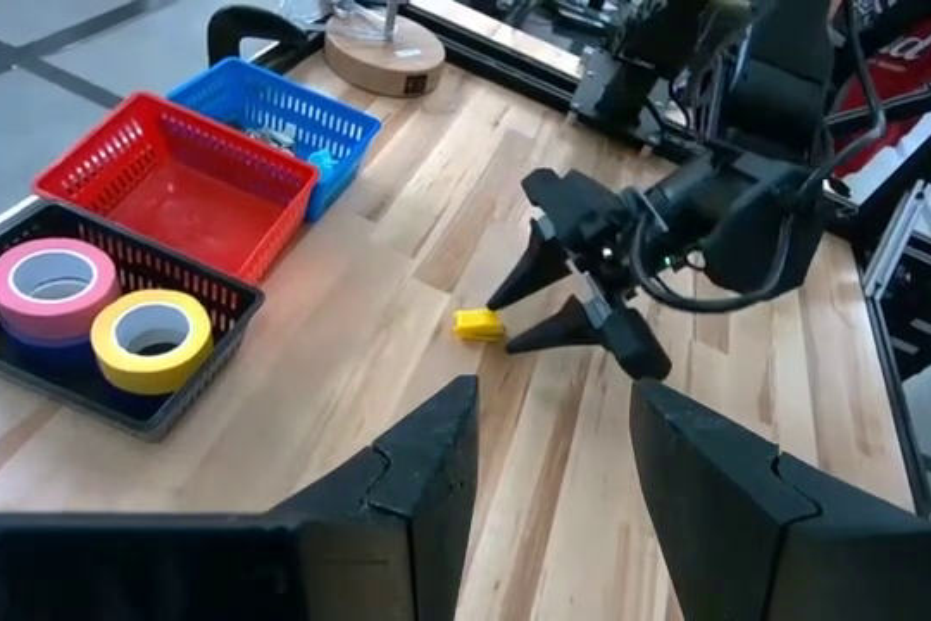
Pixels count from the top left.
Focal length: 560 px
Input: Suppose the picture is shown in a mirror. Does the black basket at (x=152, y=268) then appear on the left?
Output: no
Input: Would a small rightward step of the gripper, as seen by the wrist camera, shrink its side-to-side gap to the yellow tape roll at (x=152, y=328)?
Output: no
